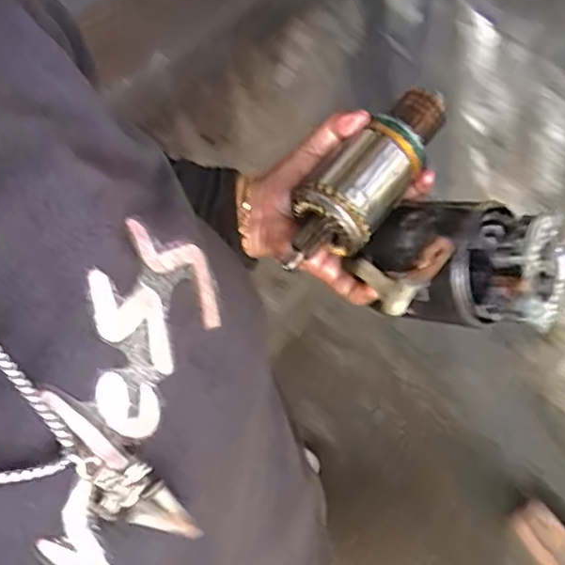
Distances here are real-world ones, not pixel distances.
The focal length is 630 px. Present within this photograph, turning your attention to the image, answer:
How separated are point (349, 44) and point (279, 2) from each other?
15.8 centimetres

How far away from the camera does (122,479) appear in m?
0.177

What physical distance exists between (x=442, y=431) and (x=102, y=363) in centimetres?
119.7

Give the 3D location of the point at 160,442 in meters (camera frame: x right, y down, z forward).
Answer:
(-0.038, 0.050, 0.196)

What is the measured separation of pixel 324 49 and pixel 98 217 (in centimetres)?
95.6

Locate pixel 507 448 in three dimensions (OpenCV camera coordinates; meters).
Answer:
(0.446, 0.330, 1.241)

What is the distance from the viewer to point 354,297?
1.505ft

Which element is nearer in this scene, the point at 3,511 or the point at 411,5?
the point at 3,511

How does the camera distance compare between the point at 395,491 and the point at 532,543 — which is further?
the point at 395,491

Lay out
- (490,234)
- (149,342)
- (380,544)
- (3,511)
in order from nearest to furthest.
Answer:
(3,511) → (149,342) → (490,234) → (380,544)

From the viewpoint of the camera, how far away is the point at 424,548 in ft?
3.953

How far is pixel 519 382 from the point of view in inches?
47.81

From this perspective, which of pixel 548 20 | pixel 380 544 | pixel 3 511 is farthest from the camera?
pixel 380 544

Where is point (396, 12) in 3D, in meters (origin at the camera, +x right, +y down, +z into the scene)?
(0.196, -0.465, 1.082)

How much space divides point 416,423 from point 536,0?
0.844m

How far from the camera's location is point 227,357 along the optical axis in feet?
0.757

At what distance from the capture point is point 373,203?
422mm

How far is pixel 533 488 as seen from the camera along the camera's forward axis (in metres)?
1.212

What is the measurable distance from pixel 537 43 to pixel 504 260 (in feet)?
1.601

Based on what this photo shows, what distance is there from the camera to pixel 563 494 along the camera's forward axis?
1.176m

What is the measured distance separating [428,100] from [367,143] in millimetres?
60

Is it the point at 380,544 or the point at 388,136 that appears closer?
the point at 388,136

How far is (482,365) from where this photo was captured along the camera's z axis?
4.171ft
